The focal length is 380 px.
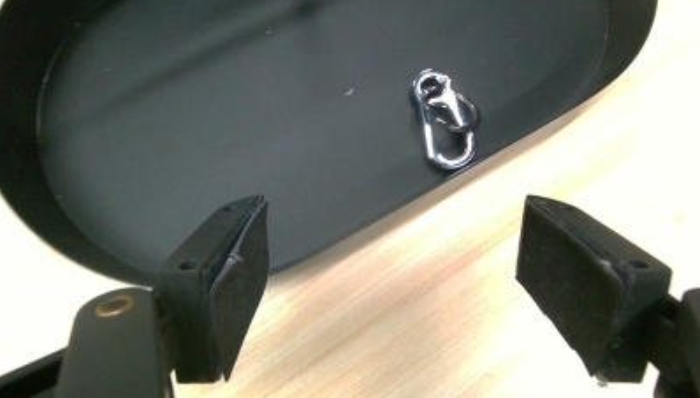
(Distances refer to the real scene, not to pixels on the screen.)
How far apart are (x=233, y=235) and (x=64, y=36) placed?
15.7cm

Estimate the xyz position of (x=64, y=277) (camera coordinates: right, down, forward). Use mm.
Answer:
(-116, 32, 156)

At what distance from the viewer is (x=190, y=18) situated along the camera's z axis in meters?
0.178

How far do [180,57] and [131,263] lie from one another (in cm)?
9.3

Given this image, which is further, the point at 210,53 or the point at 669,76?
the point at 669,76

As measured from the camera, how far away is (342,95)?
18.0 cm

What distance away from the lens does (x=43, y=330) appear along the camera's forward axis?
152 millimetres

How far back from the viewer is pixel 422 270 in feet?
0.563

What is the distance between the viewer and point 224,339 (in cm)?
7.3

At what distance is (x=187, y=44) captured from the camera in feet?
0.576

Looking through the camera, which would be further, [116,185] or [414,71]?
[414,71]

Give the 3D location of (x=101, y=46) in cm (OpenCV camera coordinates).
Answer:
(-11.1, -6.8, 17.1)

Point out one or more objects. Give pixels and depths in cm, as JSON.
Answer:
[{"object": "clasp", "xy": [445, 118], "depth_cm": 18.2}]

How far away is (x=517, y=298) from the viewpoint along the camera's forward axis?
174 millimetres

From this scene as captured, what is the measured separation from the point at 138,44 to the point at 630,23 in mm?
237

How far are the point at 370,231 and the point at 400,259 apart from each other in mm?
18

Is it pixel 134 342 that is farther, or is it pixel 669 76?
pixel 669 76

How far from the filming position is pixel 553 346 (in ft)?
0.566
